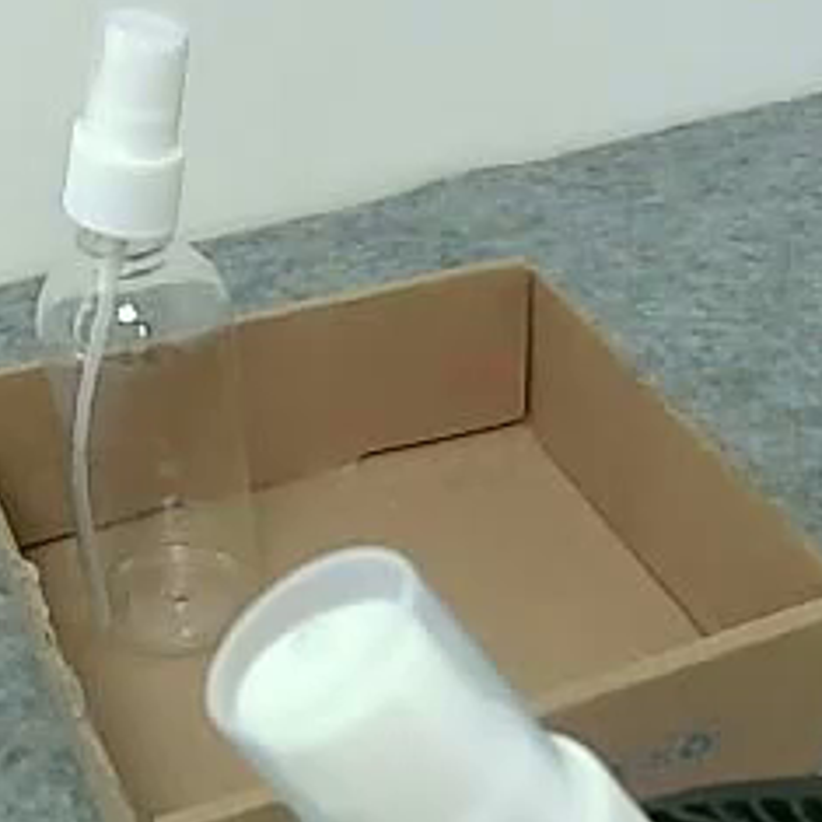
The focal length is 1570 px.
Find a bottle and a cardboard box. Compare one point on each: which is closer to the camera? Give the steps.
Bottle: pixel (134, 309), depth ≈ 33.7 cm
Cardboard box: pixel (452, 421), depth ≈ 45.1 cm
Comparison: 33.7 < 45.1
Answer: bottle
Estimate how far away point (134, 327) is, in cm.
33.9
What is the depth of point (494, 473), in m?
0.445
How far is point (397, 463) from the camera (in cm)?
44.6
